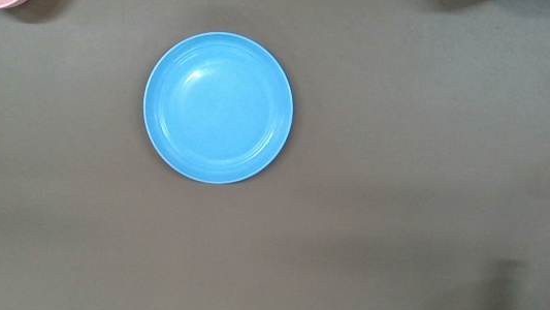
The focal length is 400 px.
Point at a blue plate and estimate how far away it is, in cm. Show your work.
Location: (218, 100)
Opposite edges: (165, 54), (270, 160)
Size in pixels = sqrt((270 - 165)**2 + (160 - 54)**2) = 149 px
True size ~ 20.0 cm
Depth = focal length * true size / size in pixels = 400 * 20.0 / 149 = 53.7 cm
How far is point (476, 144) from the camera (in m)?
0.546
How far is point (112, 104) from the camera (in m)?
0.560
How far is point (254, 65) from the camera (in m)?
0.532
